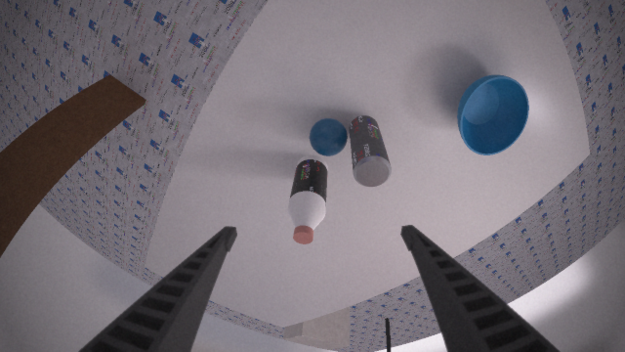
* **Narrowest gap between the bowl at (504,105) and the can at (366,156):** 13.0 cm
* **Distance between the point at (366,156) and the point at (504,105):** 30.5 cm
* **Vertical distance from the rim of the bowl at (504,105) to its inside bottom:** 5.8 cm
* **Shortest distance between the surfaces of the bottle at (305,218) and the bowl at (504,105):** 24.9 cm
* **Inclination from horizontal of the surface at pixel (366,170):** 0 degrees
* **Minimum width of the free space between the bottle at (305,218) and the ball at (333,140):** 3.2 cm
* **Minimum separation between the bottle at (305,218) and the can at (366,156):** 7.4 cm
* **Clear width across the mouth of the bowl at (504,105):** 14.0 cm
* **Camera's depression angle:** 51 degrees
